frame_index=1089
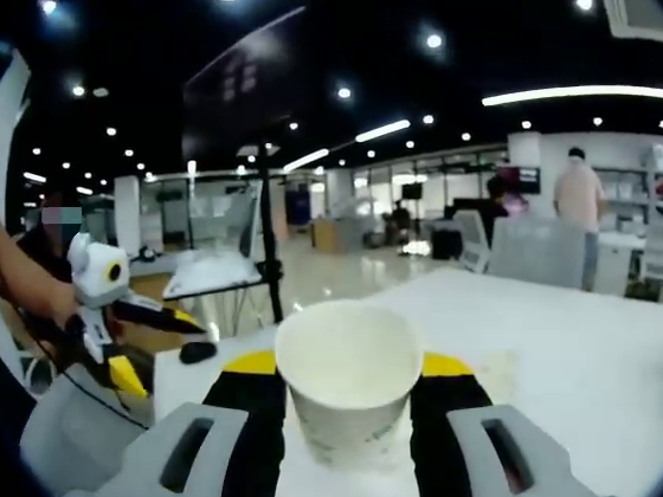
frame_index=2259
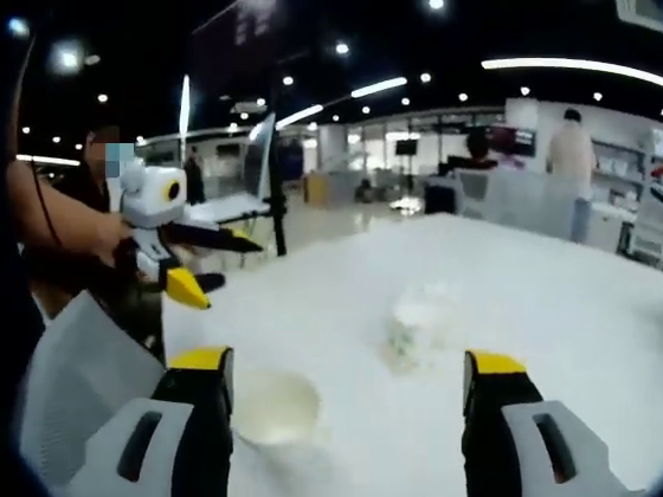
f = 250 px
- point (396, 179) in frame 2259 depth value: 18.9 feet
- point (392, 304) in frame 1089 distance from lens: 2.5 feet
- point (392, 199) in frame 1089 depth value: 20.0 feet
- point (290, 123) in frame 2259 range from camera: 18.4 feet
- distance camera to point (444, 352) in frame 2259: 1.0 feet
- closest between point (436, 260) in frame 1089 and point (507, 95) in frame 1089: Point (507, 95) in frame 1089
